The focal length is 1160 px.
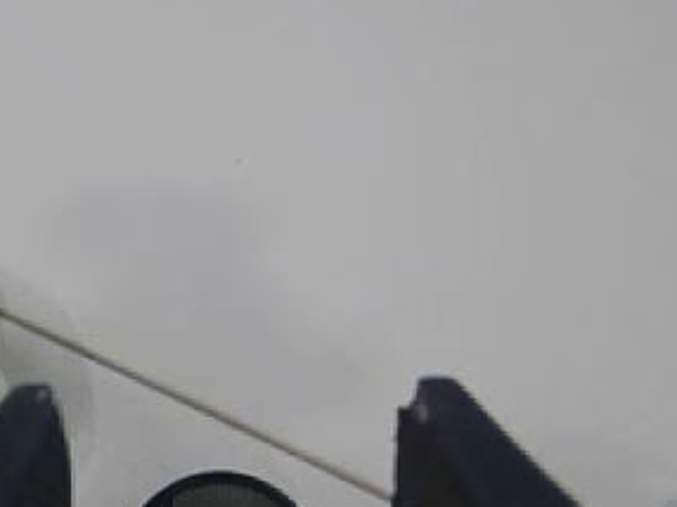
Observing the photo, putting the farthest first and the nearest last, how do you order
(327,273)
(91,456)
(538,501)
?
1. (327,273)
2. (91,456)
3. (538,501)

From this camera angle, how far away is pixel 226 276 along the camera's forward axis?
690 mm

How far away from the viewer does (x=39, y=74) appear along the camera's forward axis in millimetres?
774

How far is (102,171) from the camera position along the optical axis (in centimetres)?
72.9

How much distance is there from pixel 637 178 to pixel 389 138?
0.16 m

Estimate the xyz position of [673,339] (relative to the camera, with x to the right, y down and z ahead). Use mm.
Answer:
(190, 48, 691)

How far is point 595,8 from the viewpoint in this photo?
0.85 metres

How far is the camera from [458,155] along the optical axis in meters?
0.76

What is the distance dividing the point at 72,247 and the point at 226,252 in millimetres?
93

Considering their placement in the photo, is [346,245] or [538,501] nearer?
[538,501]

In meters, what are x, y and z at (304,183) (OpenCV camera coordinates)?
(-0.022, -0.044, 0.736)

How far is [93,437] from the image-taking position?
0.62m

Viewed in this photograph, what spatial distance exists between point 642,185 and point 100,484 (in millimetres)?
387

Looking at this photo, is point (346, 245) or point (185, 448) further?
point (346, 245)

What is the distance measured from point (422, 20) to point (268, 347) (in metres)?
0.30

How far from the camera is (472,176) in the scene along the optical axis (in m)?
0.75

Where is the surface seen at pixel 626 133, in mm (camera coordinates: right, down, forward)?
(189, -80, 784)

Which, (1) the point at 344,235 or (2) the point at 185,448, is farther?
(1) the point at 344,235

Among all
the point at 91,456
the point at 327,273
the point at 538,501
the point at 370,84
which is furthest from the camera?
the point at 370,84

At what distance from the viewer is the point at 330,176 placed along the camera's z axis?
0.74m

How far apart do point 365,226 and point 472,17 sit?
0.687 feet

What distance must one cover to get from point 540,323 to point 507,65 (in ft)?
0.69

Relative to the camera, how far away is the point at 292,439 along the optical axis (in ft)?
2.08
